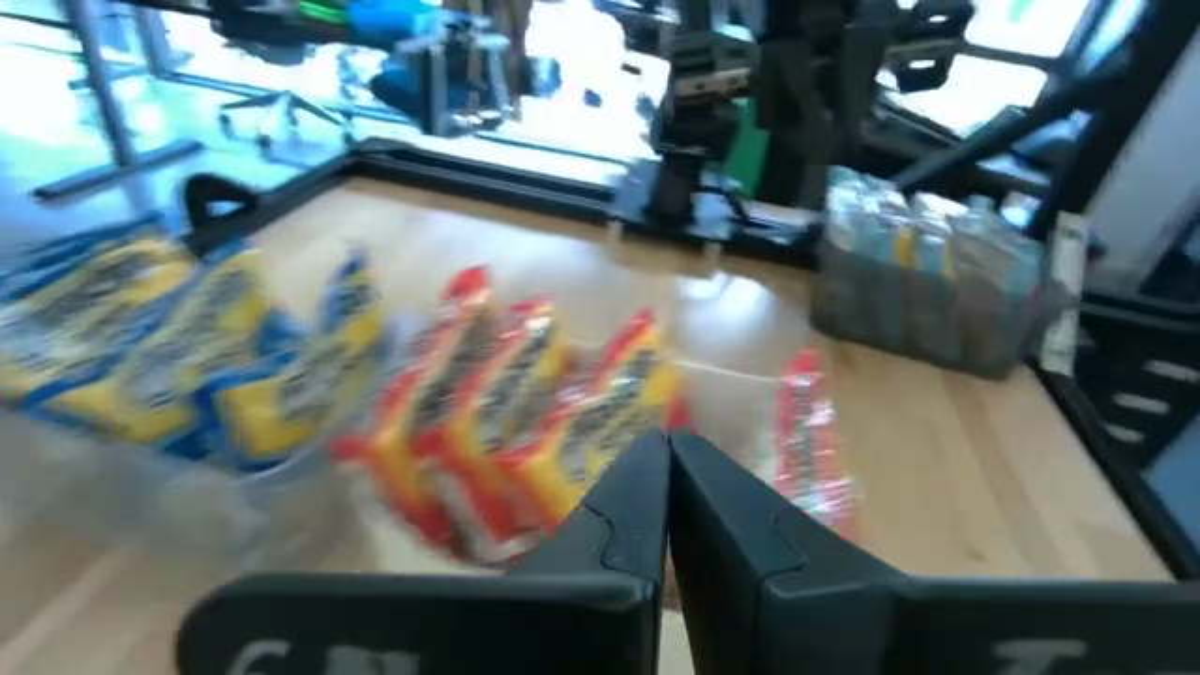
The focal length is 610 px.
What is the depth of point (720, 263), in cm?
62.9
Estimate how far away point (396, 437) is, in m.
0.222
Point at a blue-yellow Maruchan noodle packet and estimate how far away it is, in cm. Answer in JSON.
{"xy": [269, 402], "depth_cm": 23.5}
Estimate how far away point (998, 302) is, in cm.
48.0
